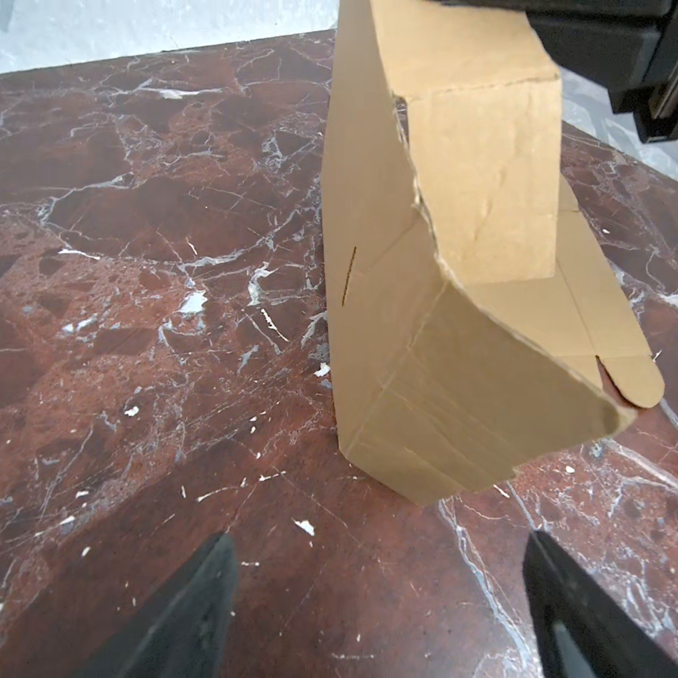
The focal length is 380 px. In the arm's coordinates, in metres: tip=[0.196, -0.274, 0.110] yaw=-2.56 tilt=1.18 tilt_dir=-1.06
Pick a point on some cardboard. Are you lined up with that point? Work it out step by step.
Cardboard: at (467, 248)
Spot straight below the gripper: (344, 609)
Error right in the image ~ 0.023 m
Error up in the image ~ 0.076 m
Image right, in the arm's axes = (cos(yaw), sin(yaw)) = (cos(-2.56), sin(-2.56)) = (-0.836, -0.549)
Image up, in the arm's axes = (-sin(yaw), cos(yaw)) = (0.549, -0.836)
Move = error right * image right + error up * image up = 0.023 * (-0.836, -0.549) + 0.076 * (0.549, -0.836) = (0.022, -0.076) m
Goal = tip + move = (0.196, -0.274) + (0.022, -0.076) = (0.218, -0.350) m
Distance to move = sqrt(0.022**2 + (-0.076)**2) = 0.079 m
Lined up (within 0.02 m)? 0.079 >= 0.02, so no
